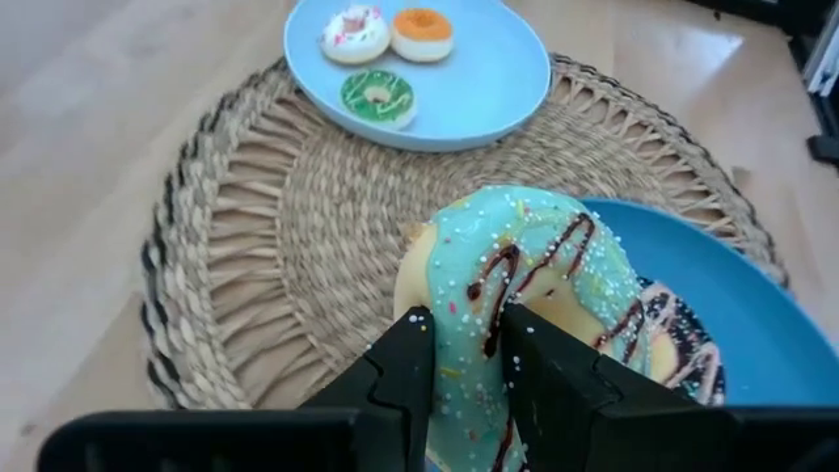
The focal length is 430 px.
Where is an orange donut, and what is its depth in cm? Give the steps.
Location: (421, 24)
Opposite edges: (393, 24), (450, 24)
Size in the image = 450 − 393 = 57 px
Actual size ≈ 4.1 cm
Depth = focal length × actual size ÷ size in the image = 430 × 4.1 ÷ 57 = 30.9 cm
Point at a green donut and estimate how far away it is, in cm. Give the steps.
Location: (376, 93)
Opposite edges: (344, 84), (414, 108)
Size in the image = √((414 − 344)² + (108 − 84)²) = 74 px
Actual size ≈ 4.6 cm
Depth = focal length × actual size ÷ size in the image = 430 × 4.6 ÷ 74 = 26.7 cm
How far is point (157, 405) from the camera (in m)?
0.175
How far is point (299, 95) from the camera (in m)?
0.282
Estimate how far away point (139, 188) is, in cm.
23.2
